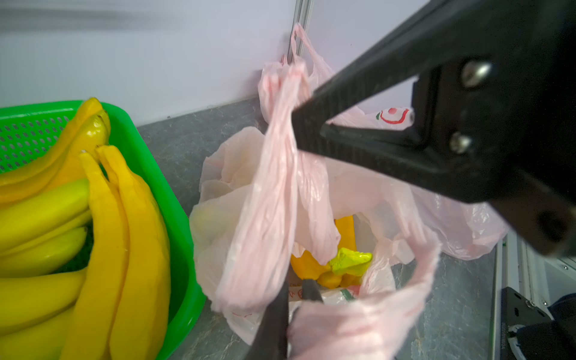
distance left right from fingers to the yellow banana at 64,199?
(a) 23 cm left (b) 23 cm right
Answer:
(a) 23 cm left
How far in front of the tool tip does the yellow banana at 64,199 sit along the gripper's axis, ignoring sideways offset?
(a) 11 cm (b) 6 cm (c) 3 cm
Answer:
(a) 11 cm
